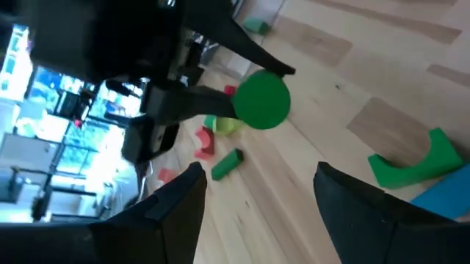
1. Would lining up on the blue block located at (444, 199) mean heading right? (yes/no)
Yes.
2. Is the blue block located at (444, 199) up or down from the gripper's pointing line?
Down.
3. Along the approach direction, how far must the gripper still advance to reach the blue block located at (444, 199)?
0.060 m.
